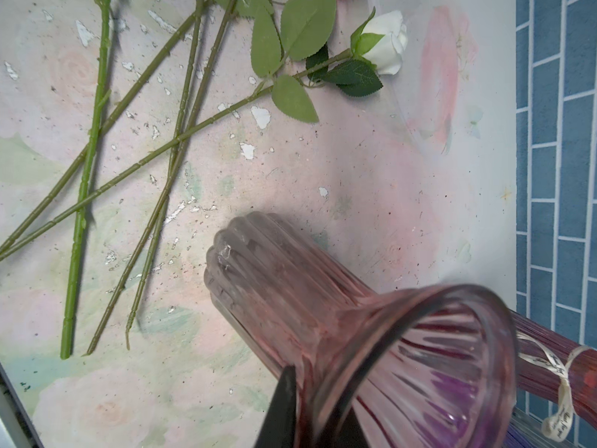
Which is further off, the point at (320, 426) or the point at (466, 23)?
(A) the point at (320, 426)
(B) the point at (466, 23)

B

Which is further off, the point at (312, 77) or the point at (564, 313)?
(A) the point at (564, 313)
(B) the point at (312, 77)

A

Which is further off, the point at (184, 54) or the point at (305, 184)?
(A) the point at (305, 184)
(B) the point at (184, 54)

A

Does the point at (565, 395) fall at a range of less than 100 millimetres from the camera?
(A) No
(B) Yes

A

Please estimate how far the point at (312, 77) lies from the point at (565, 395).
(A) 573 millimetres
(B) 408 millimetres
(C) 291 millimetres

B

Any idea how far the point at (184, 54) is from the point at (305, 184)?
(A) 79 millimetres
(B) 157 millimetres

B

